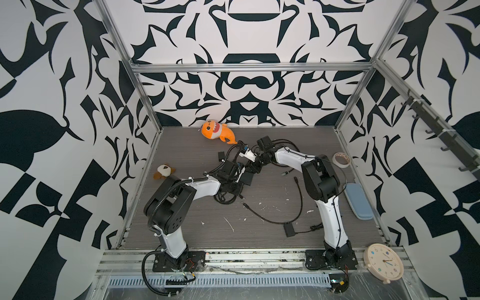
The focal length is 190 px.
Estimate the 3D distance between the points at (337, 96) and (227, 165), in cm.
81.7
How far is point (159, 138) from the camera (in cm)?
123.2
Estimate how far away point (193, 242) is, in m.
0.811
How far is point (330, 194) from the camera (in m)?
0.626
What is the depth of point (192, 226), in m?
0.828
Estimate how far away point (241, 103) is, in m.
1.154
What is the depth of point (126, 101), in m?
0.952
